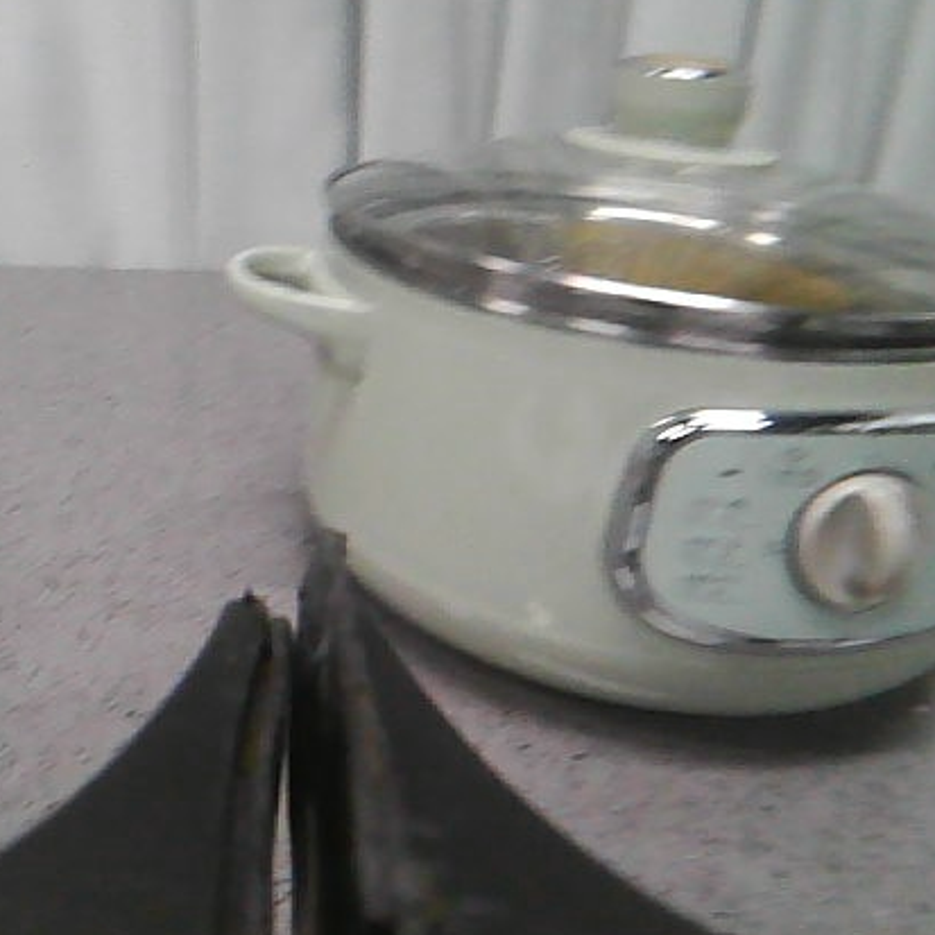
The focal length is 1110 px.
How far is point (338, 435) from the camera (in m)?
0.385
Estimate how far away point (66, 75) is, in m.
0.752
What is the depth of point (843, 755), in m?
0.349
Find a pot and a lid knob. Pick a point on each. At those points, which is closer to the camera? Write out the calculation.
Pot: at (668, 401), depth ≈ 30.0 cm
Lid knob: at (668, 96), depth ≈ 37.0 cm
Depths: 30.0 < 37.0
Closer to the camera: pot
